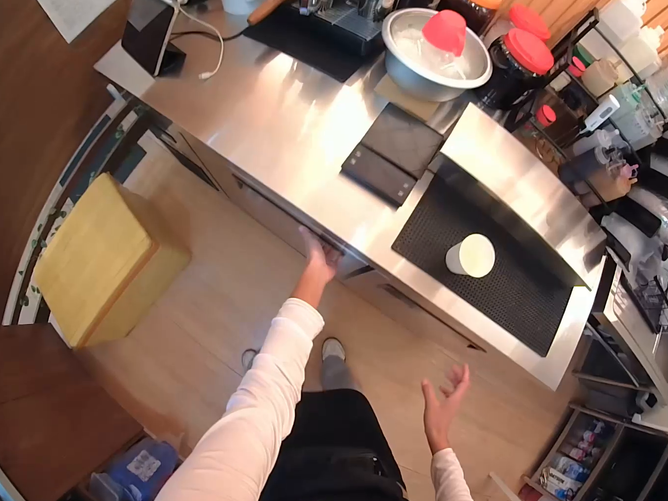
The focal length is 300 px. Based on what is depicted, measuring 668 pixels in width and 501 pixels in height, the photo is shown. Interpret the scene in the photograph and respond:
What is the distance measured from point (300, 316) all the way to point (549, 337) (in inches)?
21.40

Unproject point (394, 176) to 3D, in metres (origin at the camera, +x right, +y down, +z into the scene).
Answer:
(0.108, -0.134, 0.526)

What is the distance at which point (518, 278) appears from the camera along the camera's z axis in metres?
0.55

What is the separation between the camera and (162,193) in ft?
4.07

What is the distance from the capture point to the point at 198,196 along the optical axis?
1269mm

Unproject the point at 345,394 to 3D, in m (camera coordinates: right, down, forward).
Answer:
(0.028, 0.390, 0.752)

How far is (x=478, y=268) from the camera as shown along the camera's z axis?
0.46 m

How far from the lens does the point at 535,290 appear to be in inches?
21.55

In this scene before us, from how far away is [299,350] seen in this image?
38.8 cm

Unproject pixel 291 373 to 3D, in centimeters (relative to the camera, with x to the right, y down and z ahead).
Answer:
(-5.4, 15.2, 35.2)

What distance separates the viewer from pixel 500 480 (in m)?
1.17

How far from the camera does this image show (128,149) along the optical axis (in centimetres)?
105.4

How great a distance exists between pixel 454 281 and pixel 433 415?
253mm

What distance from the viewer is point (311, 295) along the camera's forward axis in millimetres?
497
